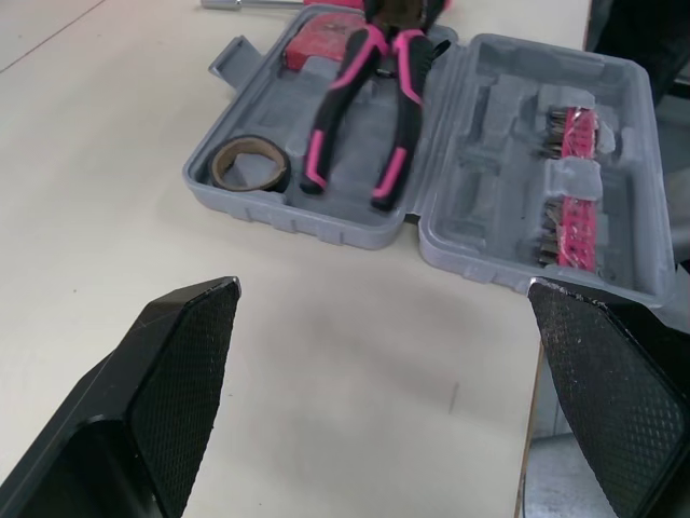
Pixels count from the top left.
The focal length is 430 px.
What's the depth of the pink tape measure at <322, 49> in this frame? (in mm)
292 millimeters

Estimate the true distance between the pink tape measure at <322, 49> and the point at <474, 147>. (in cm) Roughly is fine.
13 centimeters

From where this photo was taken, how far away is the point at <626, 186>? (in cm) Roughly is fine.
24 centimeters

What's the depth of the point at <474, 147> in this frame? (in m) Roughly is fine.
0.25 meters

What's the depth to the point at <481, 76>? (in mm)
289 millimeters

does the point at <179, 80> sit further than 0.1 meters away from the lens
yes

